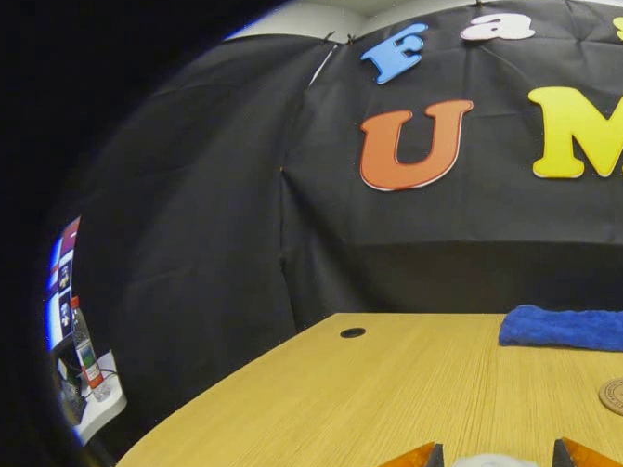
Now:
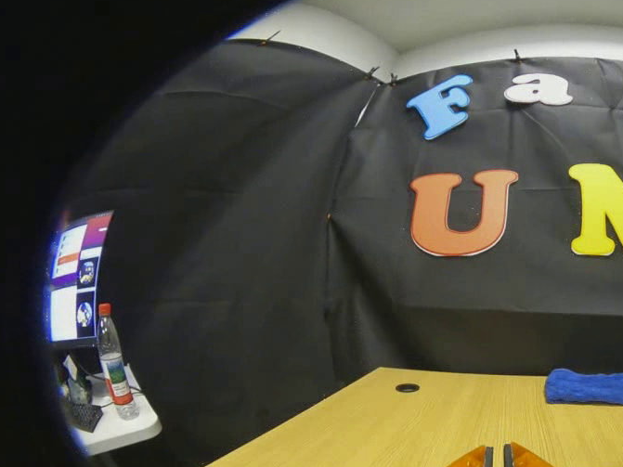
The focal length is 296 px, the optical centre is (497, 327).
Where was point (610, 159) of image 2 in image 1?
[577, 82]
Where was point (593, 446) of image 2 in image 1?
[537, 404]
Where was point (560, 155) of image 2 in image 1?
[519, 82]
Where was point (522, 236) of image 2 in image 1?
[476, 162]
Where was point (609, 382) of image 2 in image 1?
[577, 321]
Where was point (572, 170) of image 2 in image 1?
[532, 94]
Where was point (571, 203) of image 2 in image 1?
[531, 126]
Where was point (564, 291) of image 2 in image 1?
[524, 218]
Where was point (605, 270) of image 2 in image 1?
[574, 194]
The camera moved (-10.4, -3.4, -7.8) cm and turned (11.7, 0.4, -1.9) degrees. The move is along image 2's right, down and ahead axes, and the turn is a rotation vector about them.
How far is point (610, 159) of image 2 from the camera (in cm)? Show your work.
Match in image 1: (577, 82)
Lens distortion: too large to triangulate
Depth by eye ≈ 65.9 cm
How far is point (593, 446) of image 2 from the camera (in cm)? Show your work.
Match in image 1: (537, 404)
Lens distortion: too large to triangulate
Depth by eye ≈ 38.9 cm
